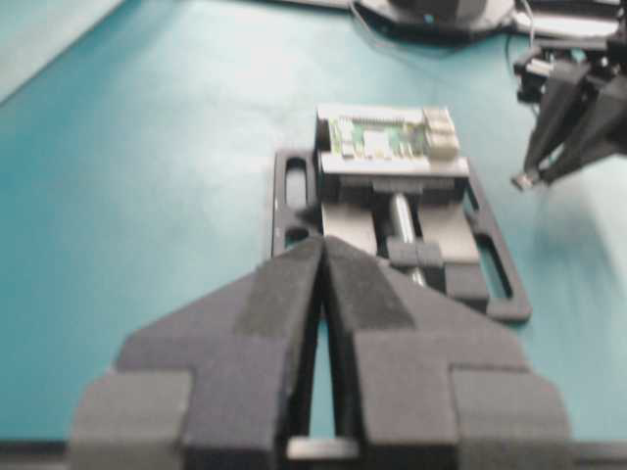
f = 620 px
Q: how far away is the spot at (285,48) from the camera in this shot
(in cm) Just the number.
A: 71.7
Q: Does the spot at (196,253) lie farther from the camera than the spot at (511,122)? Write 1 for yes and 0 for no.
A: 0
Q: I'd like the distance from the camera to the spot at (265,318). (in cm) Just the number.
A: 9.2
